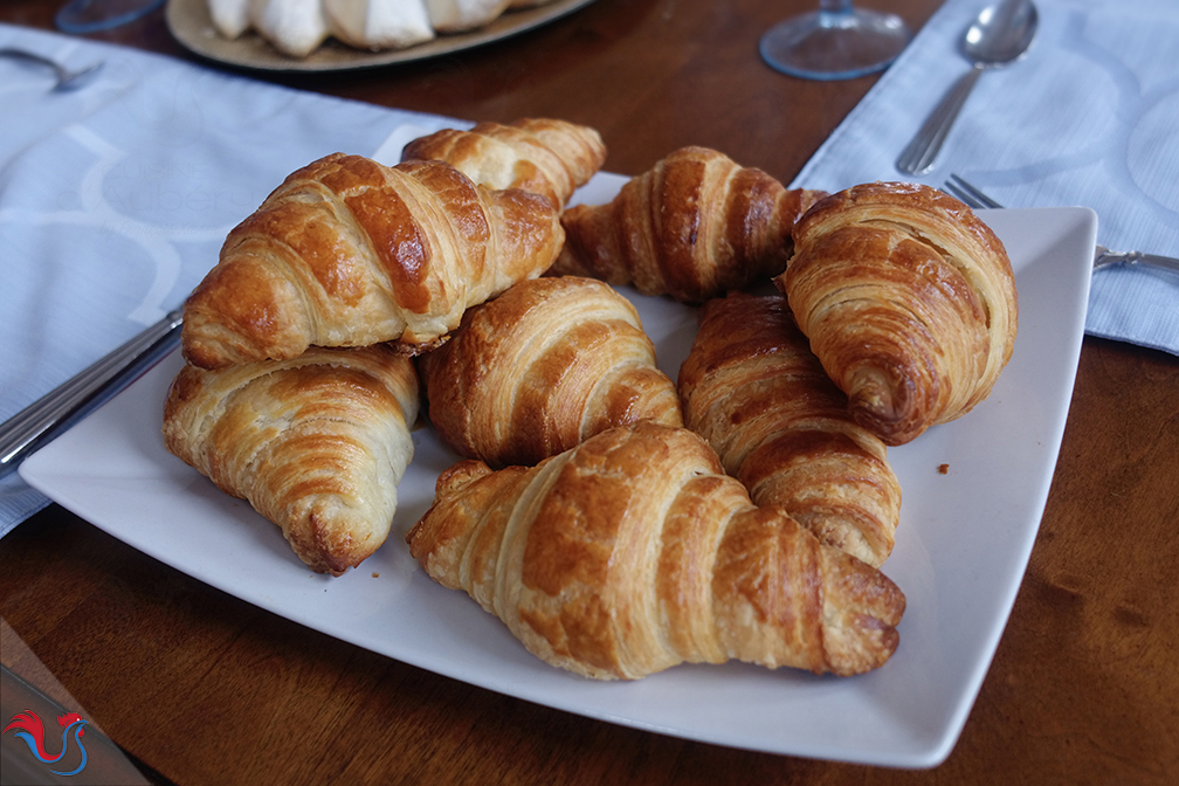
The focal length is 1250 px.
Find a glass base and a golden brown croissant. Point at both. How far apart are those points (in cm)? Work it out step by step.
Glass base: pixel (835, 43), depth ≈ 62.7 cm
Golden brown croissant: pixel (650, 563), depth ≈ 32.0 cm
Gap across the image ≈ 24.3 cm
Depth gap = 62.7 − 32.0 = 30.7 cm
Straight-line distance = √(gap across the image² + depth gap²) = √(24.3² + 30.7²) = 39.2 cm
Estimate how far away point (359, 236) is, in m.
0.363
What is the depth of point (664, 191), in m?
0.434
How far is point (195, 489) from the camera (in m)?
0.402
